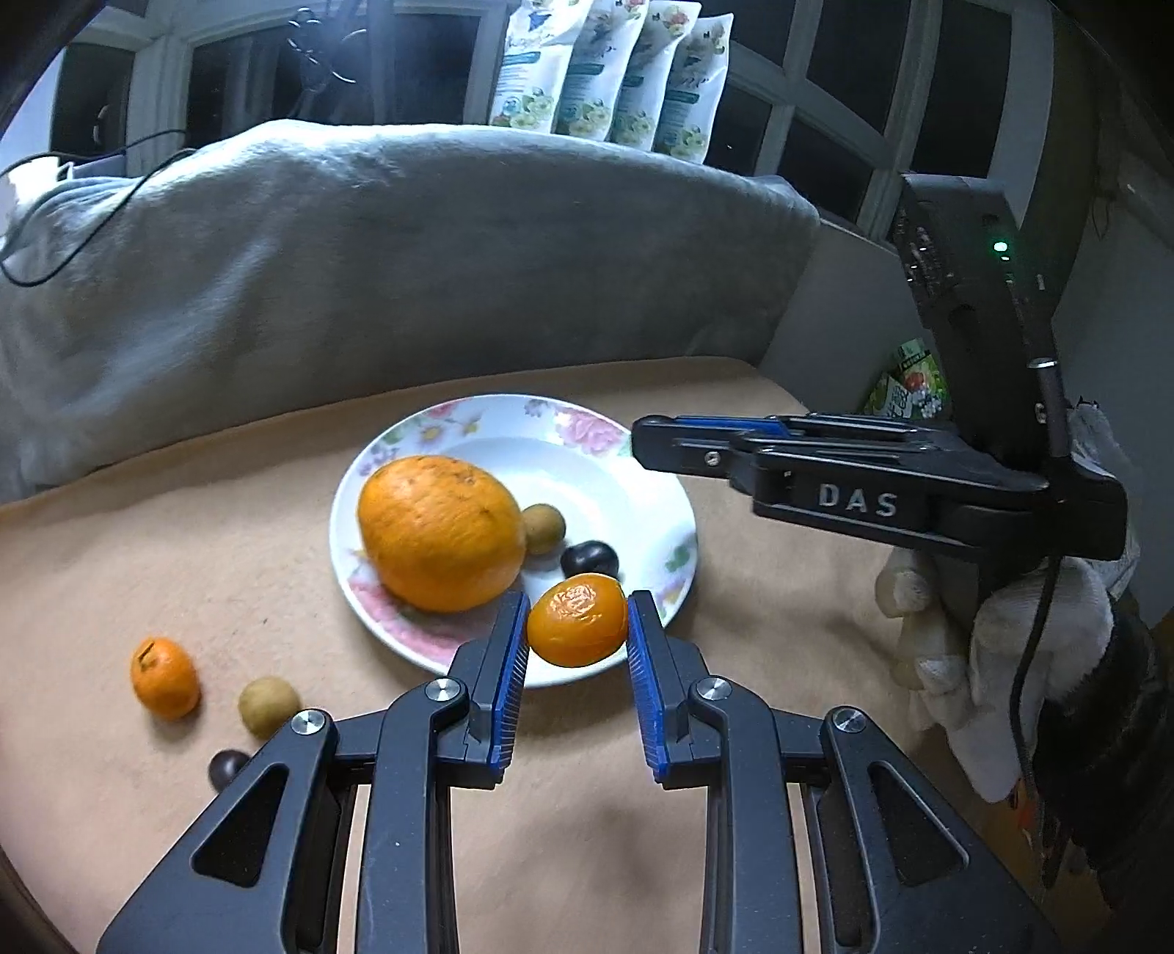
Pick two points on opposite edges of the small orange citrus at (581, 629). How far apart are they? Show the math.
Actual size ≈ 2.3 cm
Edge pixels: (559, 583), (598, 662)
Size in pixels = √((598 - 559)² + (662 - 583)²) = 88 px
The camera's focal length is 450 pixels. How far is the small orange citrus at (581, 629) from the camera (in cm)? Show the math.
Distance = focal length × actual size / size in pixels = 450 × 2.3 / 88 = 11.8 cm
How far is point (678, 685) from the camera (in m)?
0.082
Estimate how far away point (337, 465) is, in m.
0.246
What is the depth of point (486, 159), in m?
0.206
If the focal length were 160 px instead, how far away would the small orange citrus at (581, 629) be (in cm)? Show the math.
Distance = focal length × actual size / size in pixels = 160 × 2.3 / 88 = 4.2 cm
